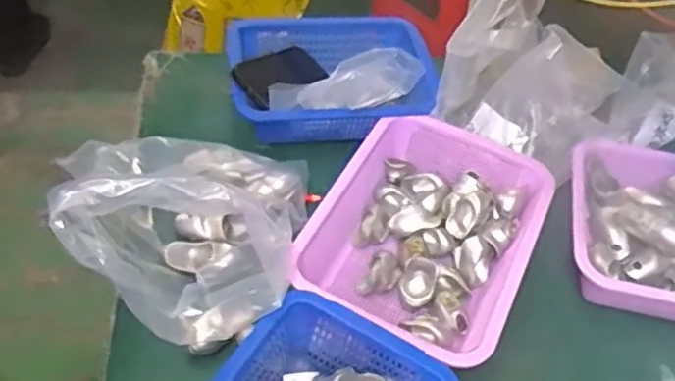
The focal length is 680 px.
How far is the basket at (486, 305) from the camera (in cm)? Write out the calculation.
Opposite edges: (327, 192), (519, 288)
Actual span ≈ 24.3 cm
Apparent span = √((519 − 327)² + (288 − 192)²) = 215 px
Depth = focal length × actual span ÷ apparent span = 680 × 24.3 ÷ 215 = 76.9 cm
